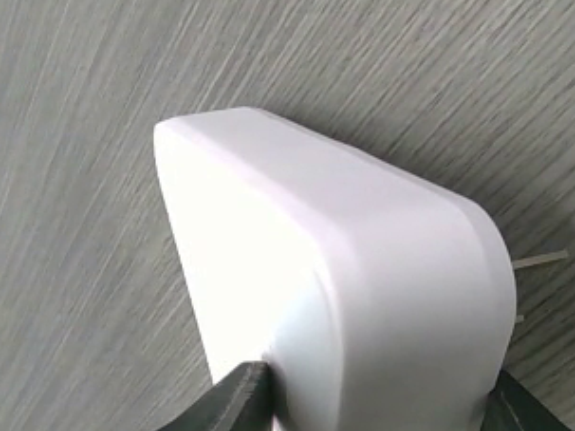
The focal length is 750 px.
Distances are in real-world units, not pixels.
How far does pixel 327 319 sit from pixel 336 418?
17 mm

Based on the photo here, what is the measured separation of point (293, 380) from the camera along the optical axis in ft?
0.428

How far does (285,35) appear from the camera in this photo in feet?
0.729

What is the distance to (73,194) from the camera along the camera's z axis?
13.64 inches

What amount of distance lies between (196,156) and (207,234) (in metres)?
0.017

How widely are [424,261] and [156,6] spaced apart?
19.7 cm

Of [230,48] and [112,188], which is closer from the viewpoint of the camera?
[230,48]

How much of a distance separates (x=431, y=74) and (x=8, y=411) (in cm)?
35.7

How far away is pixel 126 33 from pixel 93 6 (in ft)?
0.097

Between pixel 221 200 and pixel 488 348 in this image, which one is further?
pixel 221 200

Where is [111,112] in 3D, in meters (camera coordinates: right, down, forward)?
(-0.069, -0.040, 0.313)

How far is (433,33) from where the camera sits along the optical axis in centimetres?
17.8

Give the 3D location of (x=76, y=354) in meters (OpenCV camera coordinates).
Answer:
(-0.097, 0.065, 0.356)

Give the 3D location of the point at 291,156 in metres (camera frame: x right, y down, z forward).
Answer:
(0.001, -0.012, 0.154)

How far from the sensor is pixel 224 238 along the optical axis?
15.7 cm

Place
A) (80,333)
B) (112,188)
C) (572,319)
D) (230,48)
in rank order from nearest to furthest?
1. (572,319)
2. (230,48)
3. (112,188)
4. (80,333)

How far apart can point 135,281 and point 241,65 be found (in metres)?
0.108

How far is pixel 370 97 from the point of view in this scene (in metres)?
0.195

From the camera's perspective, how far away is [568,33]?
149 mm

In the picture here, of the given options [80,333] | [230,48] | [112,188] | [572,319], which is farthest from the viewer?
[80,333]

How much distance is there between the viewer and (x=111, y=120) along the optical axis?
1.027 feet

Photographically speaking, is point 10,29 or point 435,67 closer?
point 435,67

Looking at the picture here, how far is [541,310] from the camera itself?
15.5 centimetres
